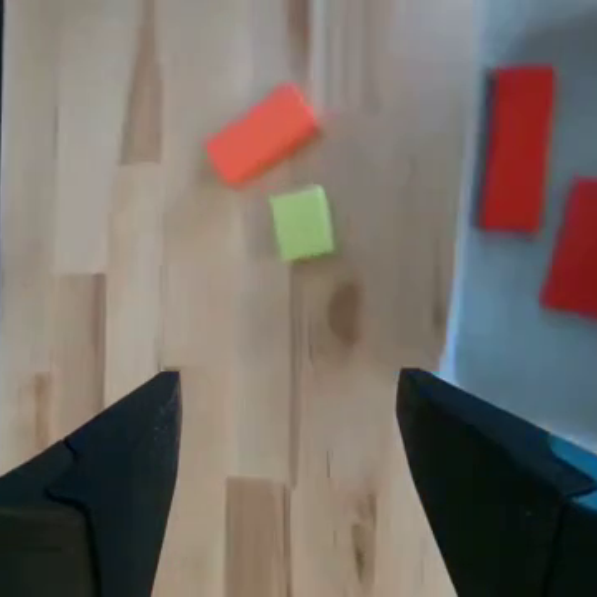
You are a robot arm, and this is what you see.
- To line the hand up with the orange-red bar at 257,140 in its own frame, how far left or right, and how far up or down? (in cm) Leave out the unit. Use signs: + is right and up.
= [-0.3, 3.5]
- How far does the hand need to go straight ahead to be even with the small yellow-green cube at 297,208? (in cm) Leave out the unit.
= 18.9
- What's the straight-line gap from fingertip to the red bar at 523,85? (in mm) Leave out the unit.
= 213
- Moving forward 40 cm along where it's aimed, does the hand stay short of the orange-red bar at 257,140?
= no
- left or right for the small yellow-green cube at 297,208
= right
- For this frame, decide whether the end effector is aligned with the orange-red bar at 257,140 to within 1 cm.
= no
